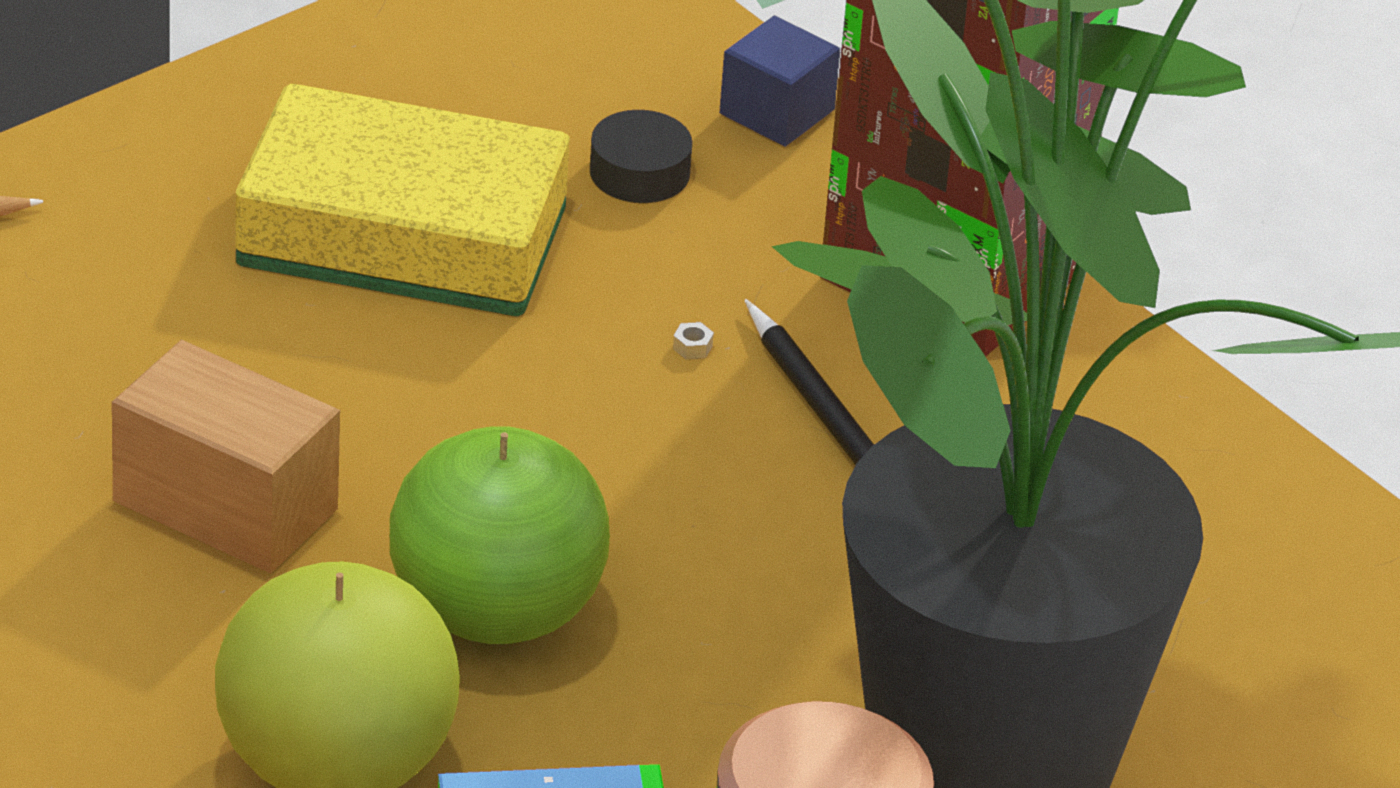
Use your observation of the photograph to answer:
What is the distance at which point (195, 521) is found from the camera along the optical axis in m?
1.917

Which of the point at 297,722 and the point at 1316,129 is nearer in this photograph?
the point at 297,722

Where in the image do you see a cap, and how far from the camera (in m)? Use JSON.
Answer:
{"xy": [640, 156], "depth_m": 2.082}

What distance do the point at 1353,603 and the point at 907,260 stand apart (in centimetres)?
28.2

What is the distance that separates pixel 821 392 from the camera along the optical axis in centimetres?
199.1

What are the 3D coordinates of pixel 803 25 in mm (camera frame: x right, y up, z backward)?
(63, 223, -3322)

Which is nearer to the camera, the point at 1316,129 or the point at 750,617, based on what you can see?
the point at 750,617

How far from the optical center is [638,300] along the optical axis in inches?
80.35

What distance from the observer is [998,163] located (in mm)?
1771

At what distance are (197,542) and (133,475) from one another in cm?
3.2

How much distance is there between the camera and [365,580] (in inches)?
71.02

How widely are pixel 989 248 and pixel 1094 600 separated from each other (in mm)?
258

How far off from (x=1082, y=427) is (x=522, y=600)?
7.76 inches

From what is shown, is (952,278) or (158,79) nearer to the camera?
(952,278)

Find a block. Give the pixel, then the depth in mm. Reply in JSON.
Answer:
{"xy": [225, 455], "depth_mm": 1889}

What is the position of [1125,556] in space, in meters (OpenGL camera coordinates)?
(0.138, -0.053, -1.784)

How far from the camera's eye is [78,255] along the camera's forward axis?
204.1 centimetres

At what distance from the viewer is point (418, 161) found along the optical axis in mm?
2040

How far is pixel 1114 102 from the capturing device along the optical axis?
3.281m
